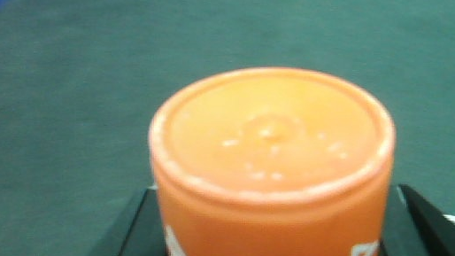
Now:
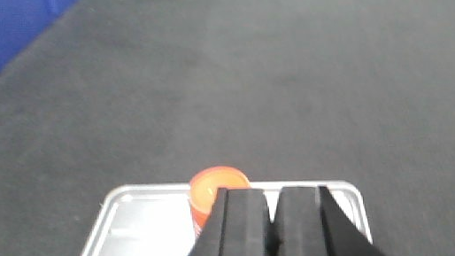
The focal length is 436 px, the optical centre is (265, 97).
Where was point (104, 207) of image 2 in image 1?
hidden
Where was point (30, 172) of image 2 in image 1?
[71, 113]
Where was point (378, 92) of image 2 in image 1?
out of view
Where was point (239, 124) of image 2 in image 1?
hidden
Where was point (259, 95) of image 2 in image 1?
[386, 46]
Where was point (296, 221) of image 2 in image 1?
moved
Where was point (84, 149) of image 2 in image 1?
[142, 90]
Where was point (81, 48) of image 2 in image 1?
out of view
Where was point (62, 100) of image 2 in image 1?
[124, 12]
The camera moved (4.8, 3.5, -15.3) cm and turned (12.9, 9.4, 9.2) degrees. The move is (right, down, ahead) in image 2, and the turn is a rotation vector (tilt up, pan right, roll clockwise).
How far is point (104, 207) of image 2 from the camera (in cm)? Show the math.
Match in image 1: hidden, so can't triangulate
Estimated depth ≈ 39.4 cm
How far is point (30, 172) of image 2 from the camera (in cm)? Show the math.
Match in image 1: (71, 113)
Lens distortion: small
With the camera's turn undone = (71, 113) rotated by (-12.9, -9.4, -9.2) degrees = (-19, 262)
Shift in y = 262 - 172 = 90 px
Pixels from centre = 262 - 97 = 165 px
Depth = (focal length * move down - pixels from centre * move ahead) / shift = (436 * 3.5 - 165 * (-15.3)) / 90 = (1526 - (-2524.5)) / 90 = 4050.5 / 90 = 45.0 cm
